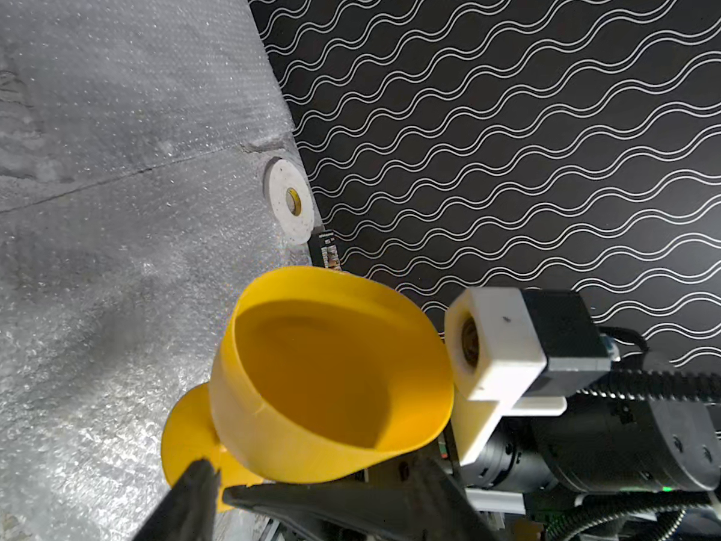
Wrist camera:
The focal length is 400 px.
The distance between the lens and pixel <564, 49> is 0.564 metres.
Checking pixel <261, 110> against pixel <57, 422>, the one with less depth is pixel <57, 422>.
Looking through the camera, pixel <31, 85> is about 0.286 metres away.
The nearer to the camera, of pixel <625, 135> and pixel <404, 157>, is pixel <625, 135>.
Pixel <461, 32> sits 0.591 metres from the camera.
